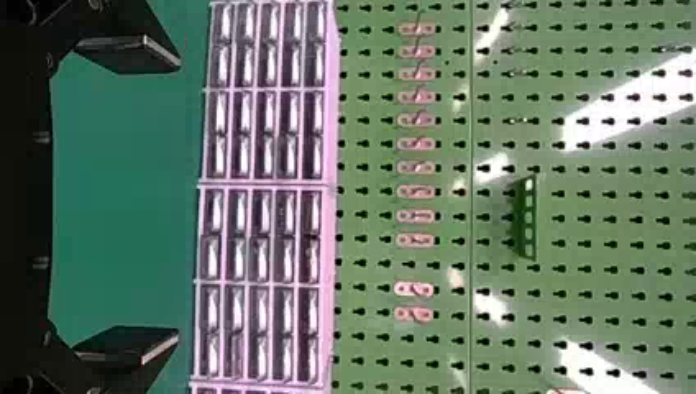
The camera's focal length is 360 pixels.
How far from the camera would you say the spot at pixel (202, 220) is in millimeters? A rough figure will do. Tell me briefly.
602 millimeters.

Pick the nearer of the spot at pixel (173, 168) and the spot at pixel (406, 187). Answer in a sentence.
The spot at pixel (173, 168) is closest.

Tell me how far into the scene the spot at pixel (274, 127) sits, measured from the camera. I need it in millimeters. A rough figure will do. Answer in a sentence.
Its depth is about 608 millimeters.

